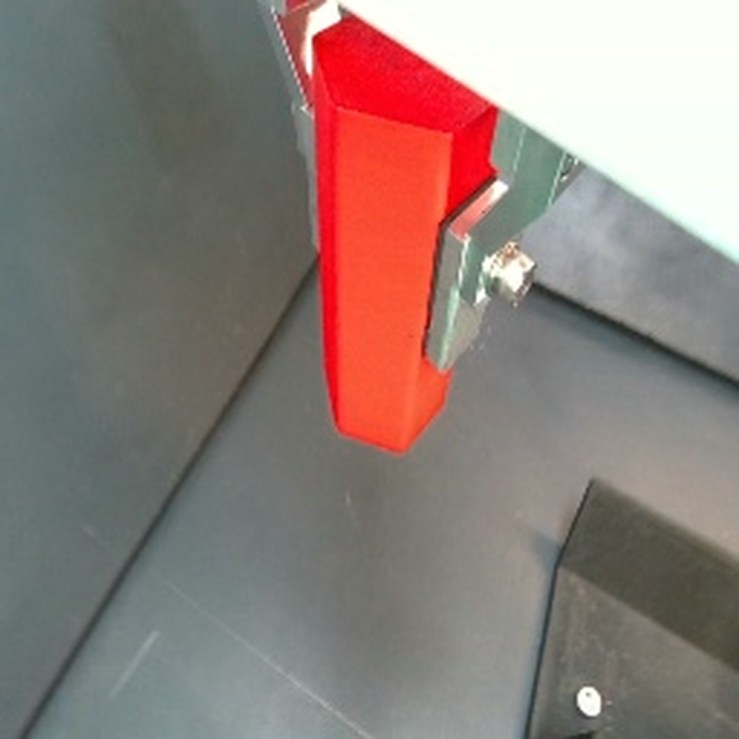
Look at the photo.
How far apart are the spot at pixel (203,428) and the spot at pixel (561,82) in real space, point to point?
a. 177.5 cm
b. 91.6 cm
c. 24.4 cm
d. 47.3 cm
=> c.
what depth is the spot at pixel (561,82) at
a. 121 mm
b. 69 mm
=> b.
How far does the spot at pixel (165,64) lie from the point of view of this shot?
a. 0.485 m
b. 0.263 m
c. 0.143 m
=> b.
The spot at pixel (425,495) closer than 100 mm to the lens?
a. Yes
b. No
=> b.
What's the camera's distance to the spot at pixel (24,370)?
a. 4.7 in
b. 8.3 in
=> b.
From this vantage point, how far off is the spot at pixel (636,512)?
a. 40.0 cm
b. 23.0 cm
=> b.
